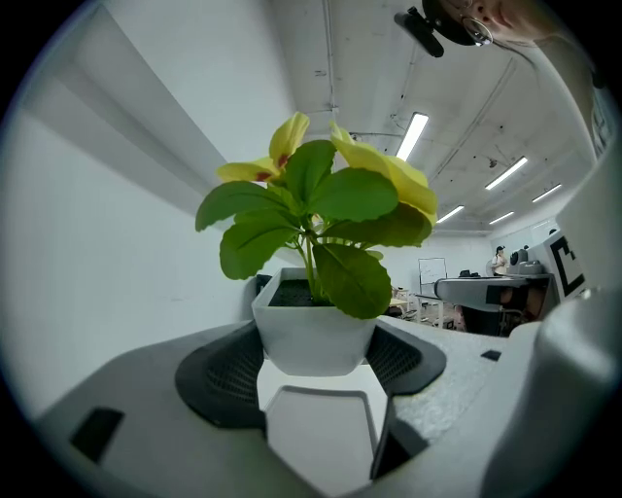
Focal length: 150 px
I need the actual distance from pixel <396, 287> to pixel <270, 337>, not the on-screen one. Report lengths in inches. 235.8 inches
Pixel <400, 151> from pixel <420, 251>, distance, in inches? Straight line: 189.3 inches.
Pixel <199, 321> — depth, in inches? Roughly 17.1 inches.
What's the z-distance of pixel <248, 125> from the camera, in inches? 19.0 inches from the camera.
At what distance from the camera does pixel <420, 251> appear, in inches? Maybe 201.3 inches.
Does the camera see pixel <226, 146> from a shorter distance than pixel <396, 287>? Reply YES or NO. YES
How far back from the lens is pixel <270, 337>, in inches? Roughly 2.6 inches from the viewpoint.
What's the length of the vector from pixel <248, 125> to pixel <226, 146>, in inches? My estimate is 8.3 inches.
